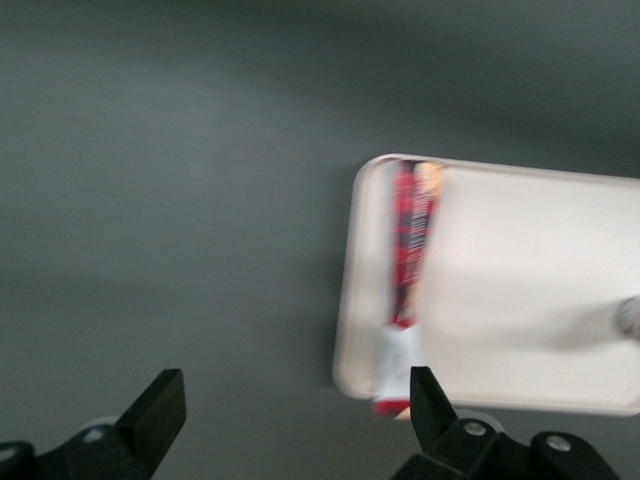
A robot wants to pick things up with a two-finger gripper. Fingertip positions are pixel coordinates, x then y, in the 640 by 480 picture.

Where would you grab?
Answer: [[375, 289], [417, 291]]

